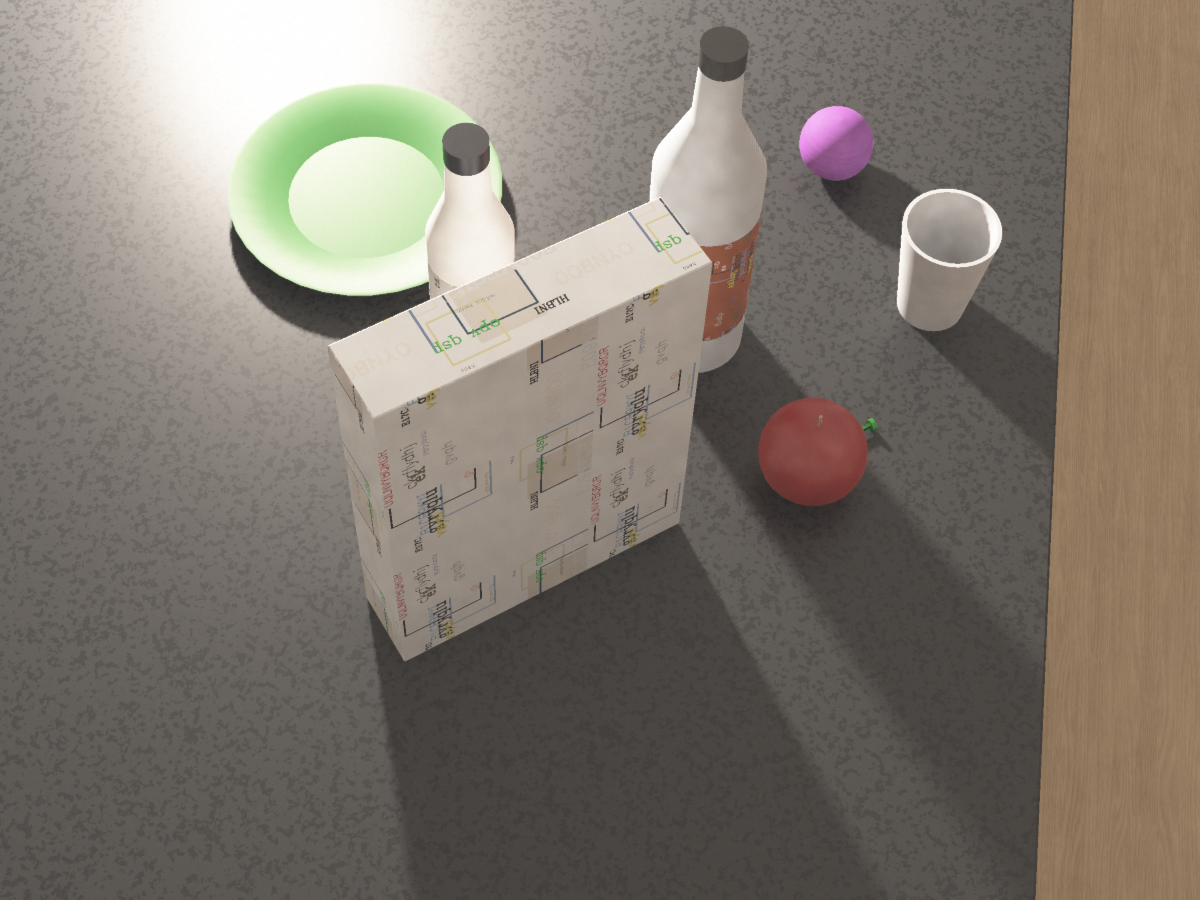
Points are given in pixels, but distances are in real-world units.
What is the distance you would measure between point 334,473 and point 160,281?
217 millimetres

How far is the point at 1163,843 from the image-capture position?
2.051m

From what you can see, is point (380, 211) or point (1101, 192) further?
point (1101, 192)

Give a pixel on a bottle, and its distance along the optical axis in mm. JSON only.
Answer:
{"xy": [717, 186], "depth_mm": 1254}

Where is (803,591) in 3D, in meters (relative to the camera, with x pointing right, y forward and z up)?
(0.139, 1.330, -0.097)

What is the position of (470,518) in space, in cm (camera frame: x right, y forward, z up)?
(-7.9, 118.5, -4.2)

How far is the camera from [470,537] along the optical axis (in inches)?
47.43

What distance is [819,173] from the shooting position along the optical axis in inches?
59.02

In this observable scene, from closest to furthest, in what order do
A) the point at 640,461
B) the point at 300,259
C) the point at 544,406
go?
the point at 544,406 < the point at 640,461 < the point at 300,259

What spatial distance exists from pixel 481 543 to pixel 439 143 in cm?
42.5

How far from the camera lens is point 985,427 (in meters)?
1.404

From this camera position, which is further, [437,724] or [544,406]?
[437,724]

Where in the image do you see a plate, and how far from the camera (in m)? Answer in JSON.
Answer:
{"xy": [346, 186], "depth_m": 1.500}

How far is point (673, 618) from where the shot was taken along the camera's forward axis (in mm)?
1316

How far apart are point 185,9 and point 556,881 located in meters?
0.801

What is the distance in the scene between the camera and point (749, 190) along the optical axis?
126.6 centimetres

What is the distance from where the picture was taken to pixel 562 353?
1.092 meters

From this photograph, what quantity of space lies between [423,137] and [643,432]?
0.417 m

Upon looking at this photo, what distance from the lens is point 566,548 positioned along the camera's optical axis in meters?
1.290
